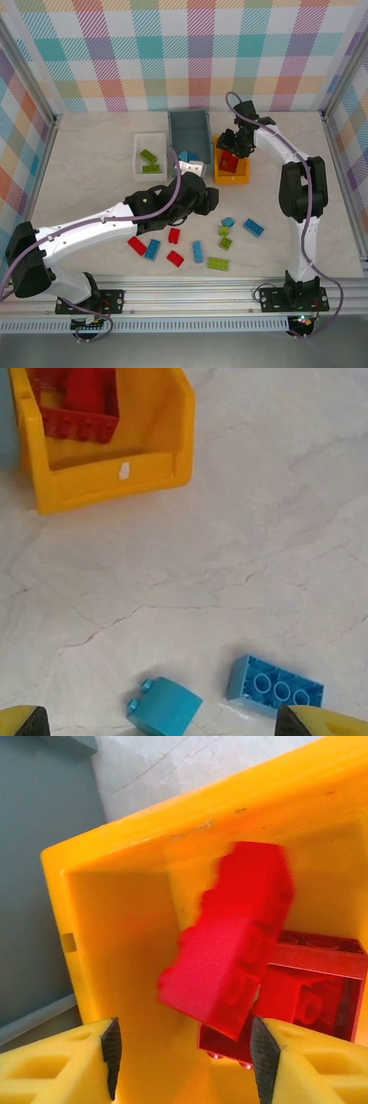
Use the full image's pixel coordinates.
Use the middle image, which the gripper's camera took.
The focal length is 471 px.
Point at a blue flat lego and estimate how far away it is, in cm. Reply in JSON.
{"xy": [275, 682], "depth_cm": 32.6}
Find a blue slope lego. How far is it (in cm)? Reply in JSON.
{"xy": [166, 711], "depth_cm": 28.6}
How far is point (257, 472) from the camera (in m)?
0.43
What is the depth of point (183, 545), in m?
0.37
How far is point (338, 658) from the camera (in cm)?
37.8
